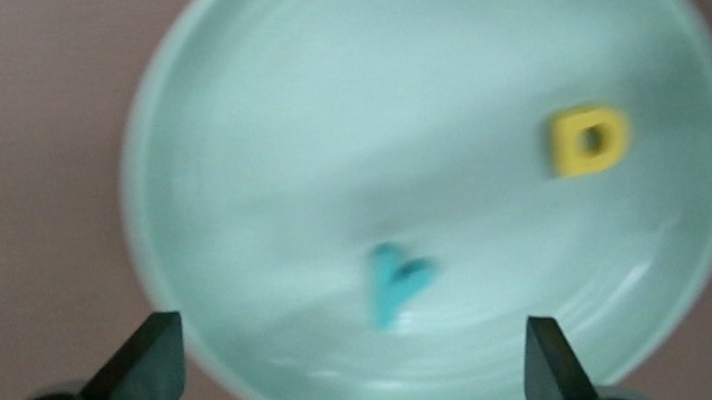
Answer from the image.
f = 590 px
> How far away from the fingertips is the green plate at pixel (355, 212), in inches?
Close to 2 inches.
